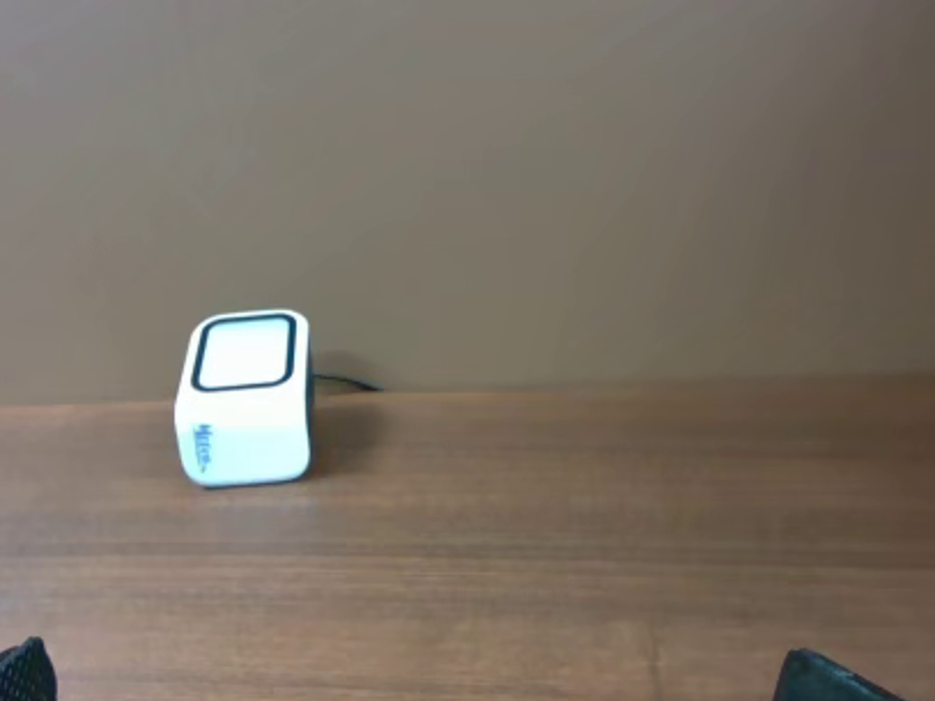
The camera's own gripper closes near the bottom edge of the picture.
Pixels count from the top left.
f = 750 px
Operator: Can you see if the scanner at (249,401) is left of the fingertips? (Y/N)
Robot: Y
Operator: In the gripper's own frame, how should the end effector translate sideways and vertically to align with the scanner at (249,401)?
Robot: left by 4.5 in, down by 5.2 in
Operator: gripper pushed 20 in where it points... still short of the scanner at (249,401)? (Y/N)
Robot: N
